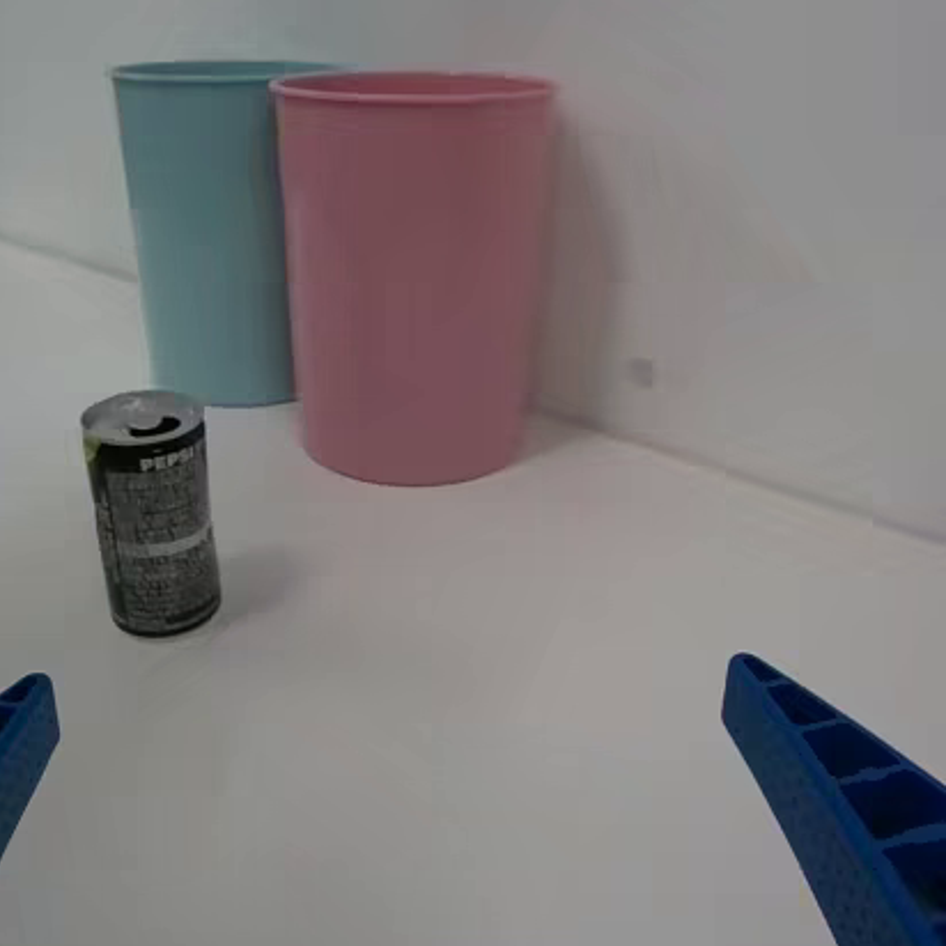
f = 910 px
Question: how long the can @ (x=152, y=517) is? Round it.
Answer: About 4 inches.

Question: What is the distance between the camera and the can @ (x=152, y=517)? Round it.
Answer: About 15 inches.

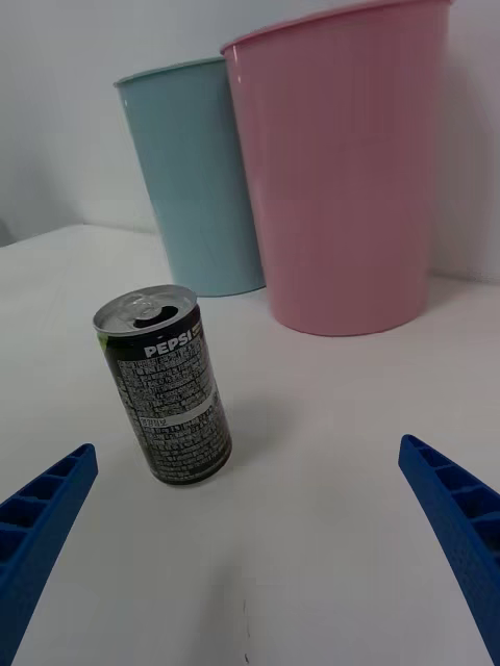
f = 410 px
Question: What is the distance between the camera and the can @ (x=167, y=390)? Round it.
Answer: About 8 inches.

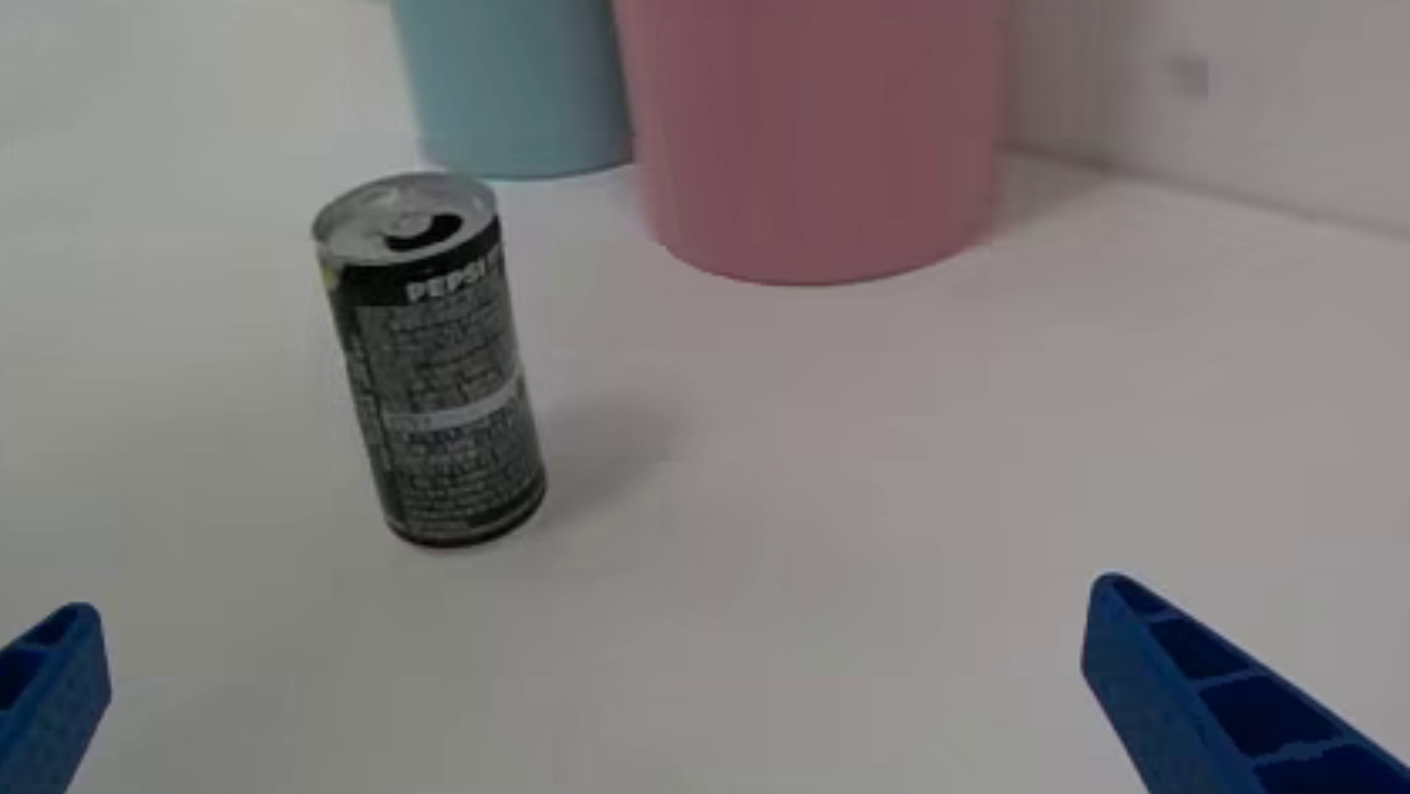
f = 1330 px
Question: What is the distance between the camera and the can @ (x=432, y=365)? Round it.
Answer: About 14 inches.

